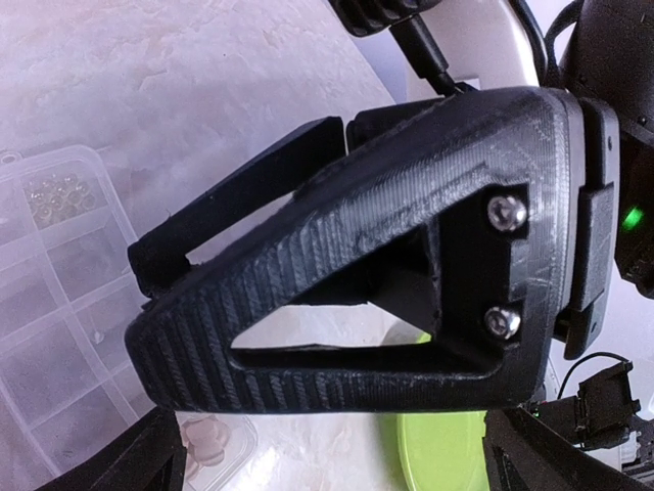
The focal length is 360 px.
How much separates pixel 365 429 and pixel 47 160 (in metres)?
0.203

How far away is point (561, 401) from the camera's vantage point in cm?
33.0

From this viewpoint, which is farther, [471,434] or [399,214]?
[471,434]

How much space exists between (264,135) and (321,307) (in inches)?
4.28

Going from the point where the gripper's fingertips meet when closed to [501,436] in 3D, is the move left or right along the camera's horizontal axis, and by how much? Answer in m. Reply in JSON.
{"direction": "right", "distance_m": 0.046}

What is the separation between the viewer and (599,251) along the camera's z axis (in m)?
0.062

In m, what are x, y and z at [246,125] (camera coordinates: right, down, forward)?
(-0.049, -0.072, 0.205)

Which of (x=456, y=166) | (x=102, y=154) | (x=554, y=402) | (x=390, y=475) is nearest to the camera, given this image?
(x=456, y=166)

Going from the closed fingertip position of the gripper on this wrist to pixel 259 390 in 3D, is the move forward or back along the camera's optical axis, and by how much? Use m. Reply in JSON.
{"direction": "back", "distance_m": 0.040}

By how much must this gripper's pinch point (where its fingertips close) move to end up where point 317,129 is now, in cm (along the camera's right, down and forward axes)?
(-0.4, -8.5, 0.8)

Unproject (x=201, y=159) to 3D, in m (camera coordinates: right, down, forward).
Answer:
(-0.064, -0.044, 0.172)

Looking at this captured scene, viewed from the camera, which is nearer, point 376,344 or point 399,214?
point 399,214

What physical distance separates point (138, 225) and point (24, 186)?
52mm

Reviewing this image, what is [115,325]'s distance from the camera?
4.48 inches

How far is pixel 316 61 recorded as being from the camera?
12.00 inches

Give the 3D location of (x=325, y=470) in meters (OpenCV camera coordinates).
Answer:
(-0.001, 0.109, 0.153)

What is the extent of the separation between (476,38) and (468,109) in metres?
0.049

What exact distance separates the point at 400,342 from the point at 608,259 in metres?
0.179

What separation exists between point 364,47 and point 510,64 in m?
0.411

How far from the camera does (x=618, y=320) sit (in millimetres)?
454

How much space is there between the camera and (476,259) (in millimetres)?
60

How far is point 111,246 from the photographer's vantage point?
4.86 inches

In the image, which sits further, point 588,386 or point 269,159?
point 588,386

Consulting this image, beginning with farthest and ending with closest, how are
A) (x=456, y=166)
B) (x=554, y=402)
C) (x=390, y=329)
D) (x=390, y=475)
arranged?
(x=554, y=402), (x=390, y=329), (x=390, y=475), (x=456, y=166)

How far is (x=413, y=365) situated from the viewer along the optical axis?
2.43 inches

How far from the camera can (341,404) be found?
0.058 meters

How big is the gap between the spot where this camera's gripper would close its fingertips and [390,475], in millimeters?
126
